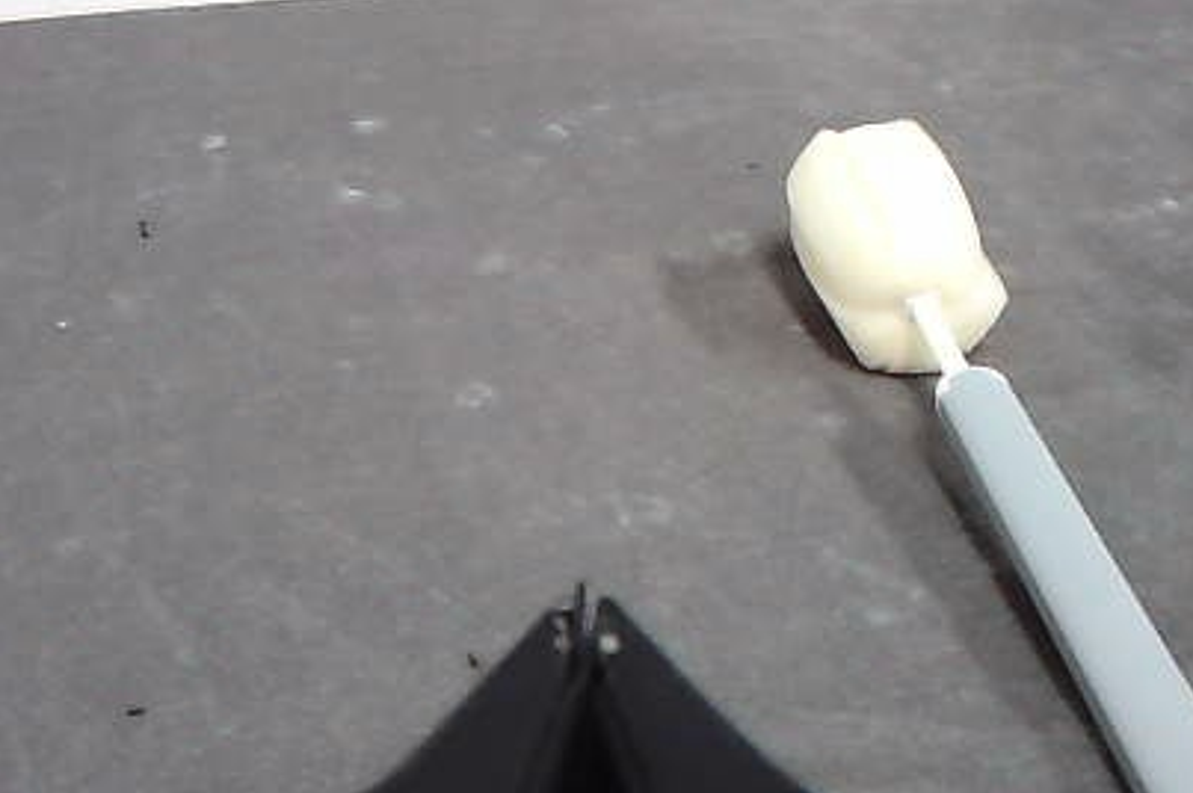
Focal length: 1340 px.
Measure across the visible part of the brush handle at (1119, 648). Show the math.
Physical size ≈ 1.8 cm
Edges: (1076, 673), (1153, 630)
Size in the image = √((1153 − 1076)² + (673 − 630)²) = 88 px
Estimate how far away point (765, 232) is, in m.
0.481
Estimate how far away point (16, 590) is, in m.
0.318
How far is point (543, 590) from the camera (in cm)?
31.7
